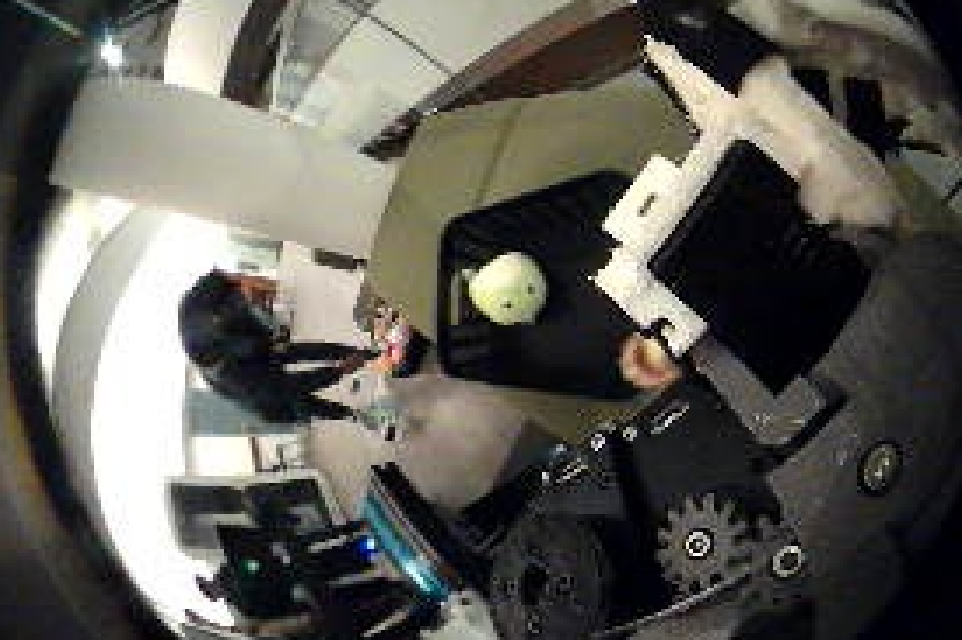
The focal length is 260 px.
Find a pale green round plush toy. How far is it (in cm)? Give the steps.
Location: (508, 288)
Endpoints: (492, 259), (524, 322)
Size in the image = sqrt((524 - 492)^2 + (322 - 259)^2) = 71 px
Actual size: about 11.9 cm
Depth = focal length * actual size / size in the image = 260 * 11.9 / 71 = 43.6 cm
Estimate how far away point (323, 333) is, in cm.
287.1
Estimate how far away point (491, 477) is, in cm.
106.0
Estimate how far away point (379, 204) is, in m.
1.27
